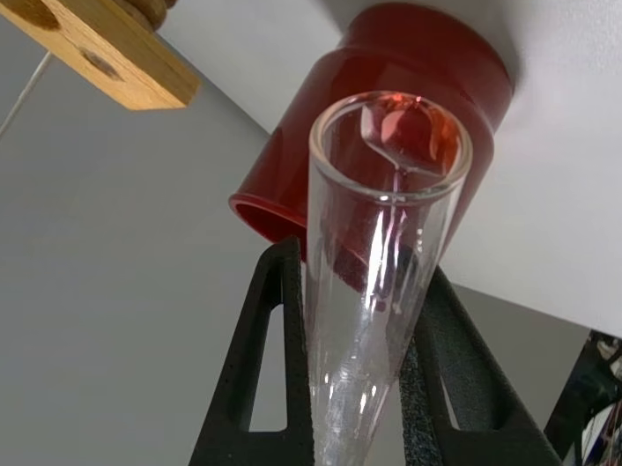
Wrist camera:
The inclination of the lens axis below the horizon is 10°.
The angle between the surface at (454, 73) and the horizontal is 82°.
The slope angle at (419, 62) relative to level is 85°.
